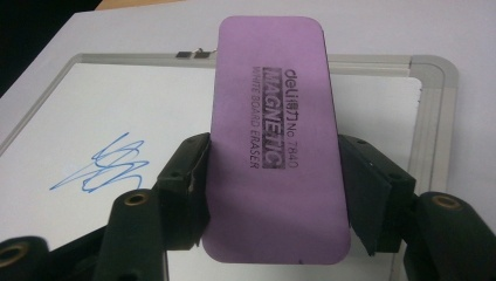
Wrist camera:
<question>Width across the purple rectangular whiteboard eraser, please. Measure in inches. Number only.</question>
<answer>1.8</answer>
<question>Who's closer to the camera, the purple rectangular whiteboard eraser or the blue scribble?</question>
<answer>purple rectangular whiteboard eraser</answer>
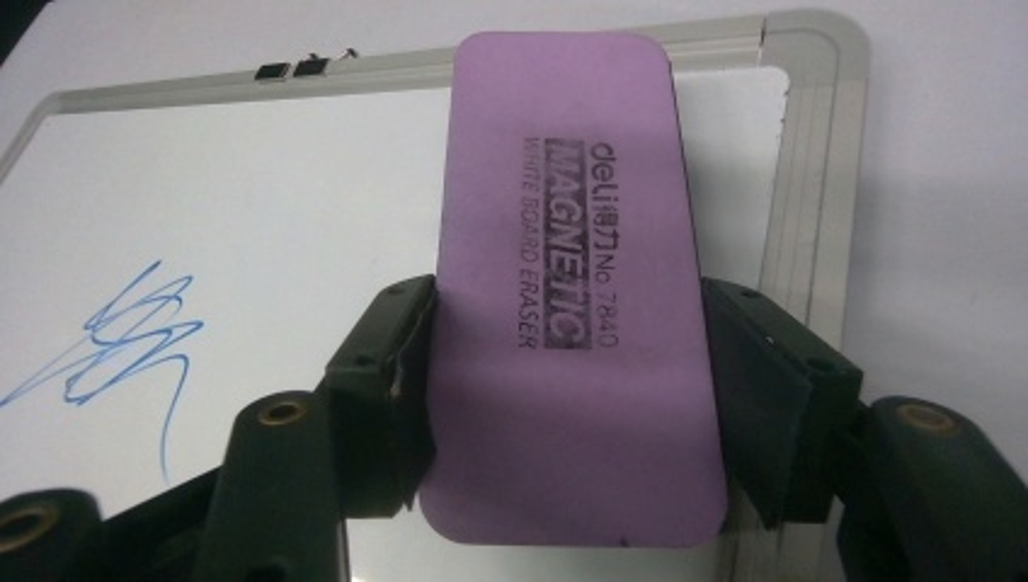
<question>Who's closer to the camera, the blue scribble or the purple rectangular whiteboard eraser?</question>
<answer>purple rectangular whiteboard eraser</answer>
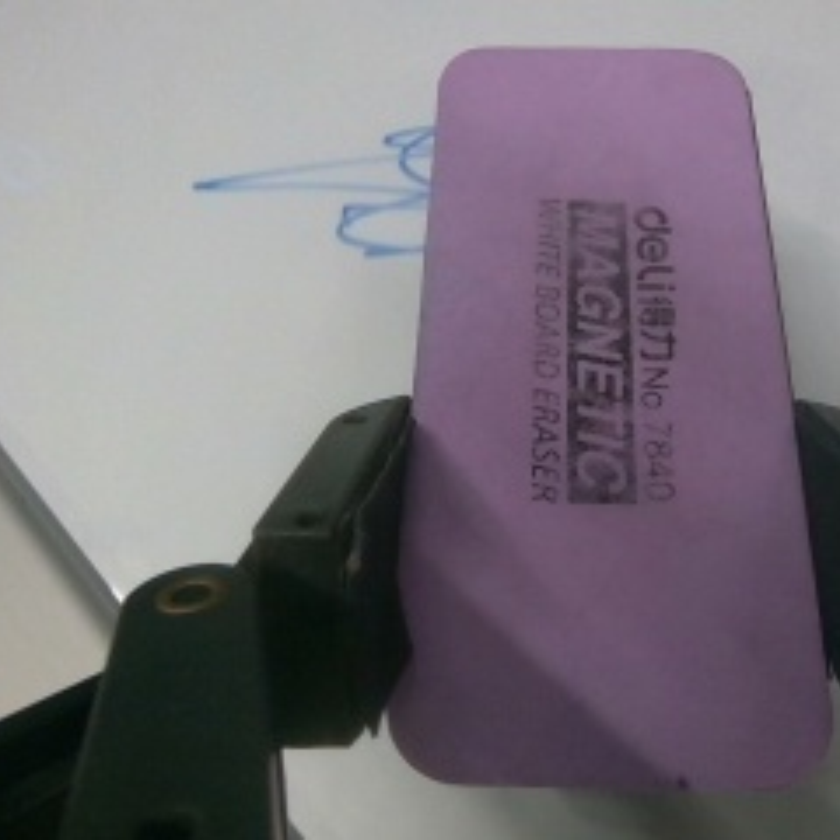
<question>Who's closer to the camera, the purple rectangular whiteboard eraser or the blue scribble?</question>
<answer>purple rectangular whiteboard eraser</answer>
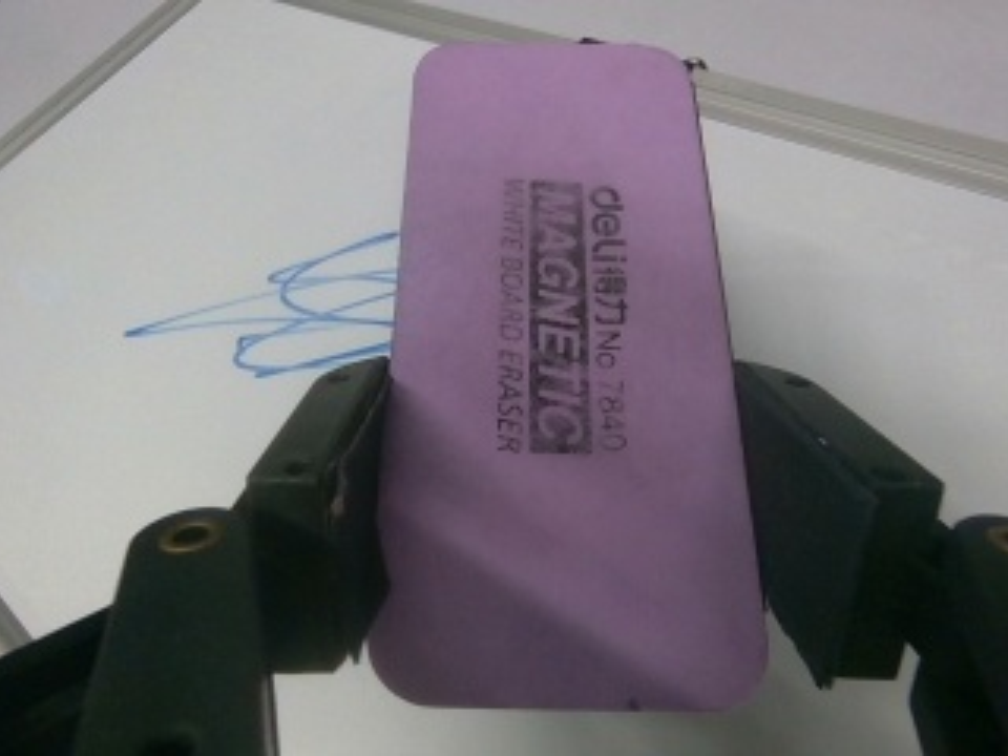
<question>Who's closer to the camera, the blue scribble or the purple rectangular whiteboard eraser?</question>
<answer>purple rectangular whiteboard eraser</answer>
